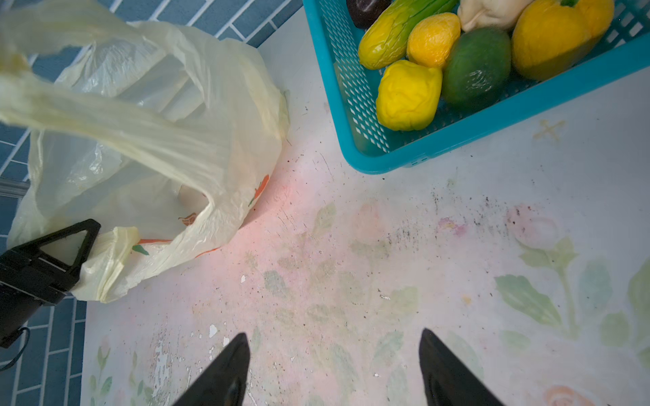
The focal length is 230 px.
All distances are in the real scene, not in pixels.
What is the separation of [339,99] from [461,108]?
0.126 metres

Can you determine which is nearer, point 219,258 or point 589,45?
point 589,45

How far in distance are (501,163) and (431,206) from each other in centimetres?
7.8

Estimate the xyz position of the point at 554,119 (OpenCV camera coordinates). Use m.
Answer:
(0.217, -0.084, 0.221)

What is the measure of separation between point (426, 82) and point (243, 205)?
10.10 inches

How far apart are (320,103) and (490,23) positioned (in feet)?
0.721

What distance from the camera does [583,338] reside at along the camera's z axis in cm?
18.6

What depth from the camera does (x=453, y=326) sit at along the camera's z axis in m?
0.229

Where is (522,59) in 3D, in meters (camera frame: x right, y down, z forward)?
(0.178, -0.132, 0.211)

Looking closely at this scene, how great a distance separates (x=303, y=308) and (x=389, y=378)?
12.6 centimetres

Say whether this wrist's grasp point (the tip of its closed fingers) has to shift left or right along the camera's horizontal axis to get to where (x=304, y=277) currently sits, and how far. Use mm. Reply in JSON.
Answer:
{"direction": "left", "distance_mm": 35}

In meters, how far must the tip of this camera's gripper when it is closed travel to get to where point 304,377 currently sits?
0.248

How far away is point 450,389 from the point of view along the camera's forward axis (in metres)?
0.065

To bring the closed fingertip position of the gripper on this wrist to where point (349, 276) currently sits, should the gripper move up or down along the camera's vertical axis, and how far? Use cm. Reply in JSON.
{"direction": "down", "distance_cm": 2.6}

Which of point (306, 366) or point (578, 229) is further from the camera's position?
point (306, 366)

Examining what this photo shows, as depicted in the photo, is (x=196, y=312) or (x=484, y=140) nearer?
(x=484, y=140)

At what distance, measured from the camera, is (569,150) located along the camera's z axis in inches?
8.37

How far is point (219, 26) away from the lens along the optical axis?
440 millimetres

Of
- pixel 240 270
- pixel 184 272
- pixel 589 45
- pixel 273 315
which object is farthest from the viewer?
pixel 184 272

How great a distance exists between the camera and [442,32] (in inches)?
9.15

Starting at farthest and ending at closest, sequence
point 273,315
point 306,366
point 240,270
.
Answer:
point 240,270 → point 273,315 → point 306,366

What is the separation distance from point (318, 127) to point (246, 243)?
0.211 meters

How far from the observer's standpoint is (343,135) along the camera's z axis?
0.204 meters

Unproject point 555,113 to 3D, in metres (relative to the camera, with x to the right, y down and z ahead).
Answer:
(0.218, -0.090, 0.223)

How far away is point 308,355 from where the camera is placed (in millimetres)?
294

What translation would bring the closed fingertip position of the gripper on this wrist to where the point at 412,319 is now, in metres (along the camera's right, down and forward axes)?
(0.089, 0.059, 0.153)

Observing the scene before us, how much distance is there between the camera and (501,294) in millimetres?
216
